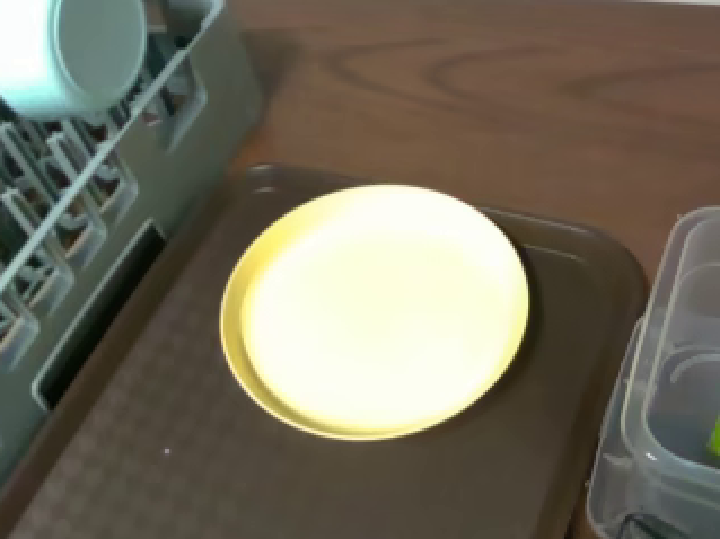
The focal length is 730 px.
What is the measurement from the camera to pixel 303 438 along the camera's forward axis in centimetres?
42.3

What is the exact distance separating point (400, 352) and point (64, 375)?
219mm

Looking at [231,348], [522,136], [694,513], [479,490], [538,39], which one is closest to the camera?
[694,513]

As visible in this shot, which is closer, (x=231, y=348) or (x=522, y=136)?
(x=231, y=348)

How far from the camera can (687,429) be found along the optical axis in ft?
1.29

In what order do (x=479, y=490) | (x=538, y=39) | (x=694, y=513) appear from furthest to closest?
(x=538, y=39)
(x=479, y=490)
(x=694, y=513)

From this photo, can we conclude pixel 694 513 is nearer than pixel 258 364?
Yes

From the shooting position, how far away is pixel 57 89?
39.6 centimetres

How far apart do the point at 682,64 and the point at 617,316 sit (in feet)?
0.73

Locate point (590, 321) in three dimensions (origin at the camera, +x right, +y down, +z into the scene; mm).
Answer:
(129, 30, 444)

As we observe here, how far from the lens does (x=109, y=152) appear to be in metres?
0.46

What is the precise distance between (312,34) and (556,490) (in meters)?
0.44

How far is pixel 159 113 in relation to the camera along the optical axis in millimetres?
500

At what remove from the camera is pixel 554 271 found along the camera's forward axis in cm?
46.8

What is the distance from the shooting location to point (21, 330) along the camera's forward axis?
0.42 metres

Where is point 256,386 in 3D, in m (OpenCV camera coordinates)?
(-0.063, 0.071, 0.434)

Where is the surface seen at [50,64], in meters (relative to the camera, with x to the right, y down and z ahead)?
(-0.170, -0.114, 0.387)

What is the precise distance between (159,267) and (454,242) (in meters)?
0.20

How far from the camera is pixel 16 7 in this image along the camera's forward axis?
38.1cm

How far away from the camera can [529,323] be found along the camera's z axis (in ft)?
1.47

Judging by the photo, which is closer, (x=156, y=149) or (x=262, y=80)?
(x=156, y=149)

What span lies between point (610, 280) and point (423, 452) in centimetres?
15.2

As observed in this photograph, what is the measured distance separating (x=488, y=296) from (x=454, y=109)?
0.18 m
